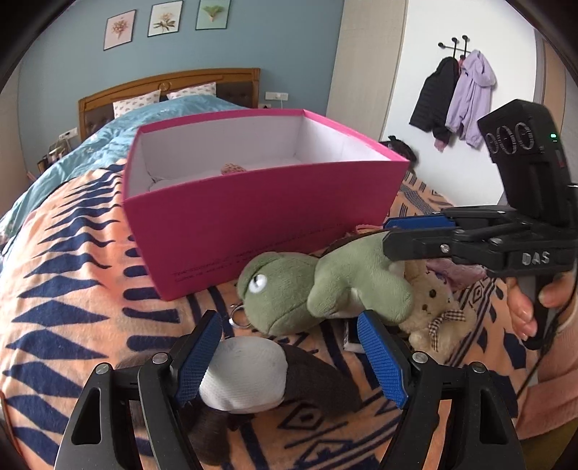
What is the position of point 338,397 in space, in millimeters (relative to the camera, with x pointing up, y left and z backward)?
(-100, -34, -131)

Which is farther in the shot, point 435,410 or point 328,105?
point 328,105

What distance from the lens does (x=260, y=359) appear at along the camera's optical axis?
10.4 centimetres

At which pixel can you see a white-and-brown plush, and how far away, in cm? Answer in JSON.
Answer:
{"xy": [244, 379], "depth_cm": 9.2}

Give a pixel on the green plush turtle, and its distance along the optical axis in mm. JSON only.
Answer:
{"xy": [325, 288], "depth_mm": 128}

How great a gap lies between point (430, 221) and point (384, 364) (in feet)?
0.438

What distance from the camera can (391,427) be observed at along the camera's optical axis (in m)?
0.116

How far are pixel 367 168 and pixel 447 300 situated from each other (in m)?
0.141

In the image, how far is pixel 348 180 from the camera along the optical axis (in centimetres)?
19.1

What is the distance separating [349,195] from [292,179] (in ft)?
0.247

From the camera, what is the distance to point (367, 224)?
0.269m

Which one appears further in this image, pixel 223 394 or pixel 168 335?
pixel 168 335

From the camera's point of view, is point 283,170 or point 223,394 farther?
point 283,170

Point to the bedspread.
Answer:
[72, 288]

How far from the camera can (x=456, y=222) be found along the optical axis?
0.152 metres

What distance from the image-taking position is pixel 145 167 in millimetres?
271

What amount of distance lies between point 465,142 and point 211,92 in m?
1.994

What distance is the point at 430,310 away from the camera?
0.493 ft

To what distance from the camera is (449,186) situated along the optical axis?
1238 millimetres

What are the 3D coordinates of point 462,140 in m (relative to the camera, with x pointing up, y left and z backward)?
(0.771, -1.157, -1.021)
